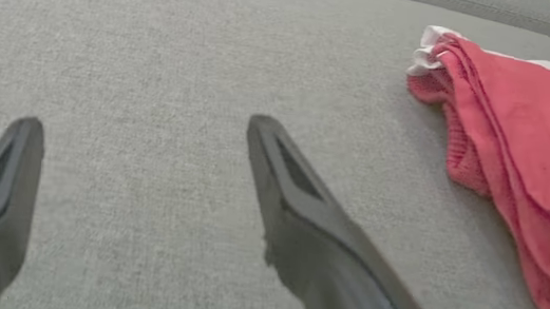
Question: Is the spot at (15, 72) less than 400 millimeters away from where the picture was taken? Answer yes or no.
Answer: yes

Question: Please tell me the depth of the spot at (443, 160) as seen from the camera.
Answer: 291 millimeters

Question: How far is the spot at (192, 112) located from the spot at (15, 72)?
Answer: 88 millimeters

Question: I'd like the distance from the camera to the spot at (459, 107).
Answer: 270 millimeters

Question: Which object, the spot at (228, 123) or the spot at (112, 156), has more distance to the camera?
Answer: the spot at (228, 123)

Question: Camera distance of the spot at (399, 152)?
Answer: 283 millimeters

